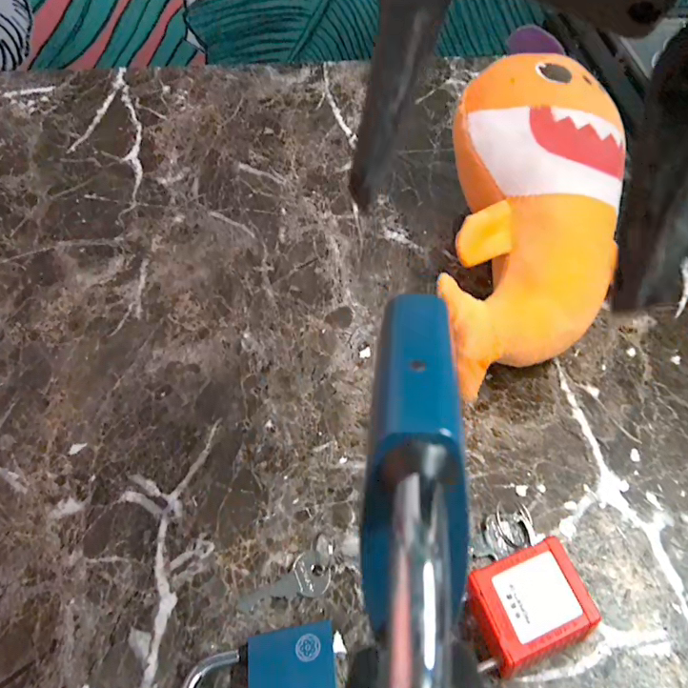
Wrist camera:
Q: Of the two upright gridlines in a rule-of-thirds overlay, which one, left or right, is closer to the orange plush shark near (539,135)?
A: right
Q: Sorting the image centre and the orange plush shark near (539,135) by x descending, which comes first, the centre or the object?
A: the object
